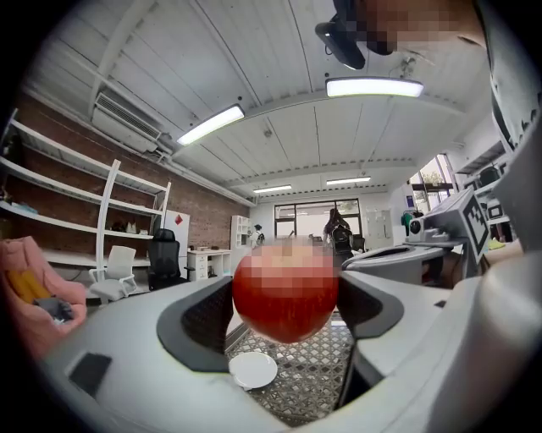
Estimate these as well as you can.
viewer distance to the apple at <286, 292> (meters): 0.08
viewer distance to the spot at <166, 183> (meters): 1.71
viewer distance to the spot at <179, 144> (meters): 1.50
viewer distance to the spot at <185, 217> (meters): 1.76
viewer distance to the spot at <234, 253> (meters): 3.06
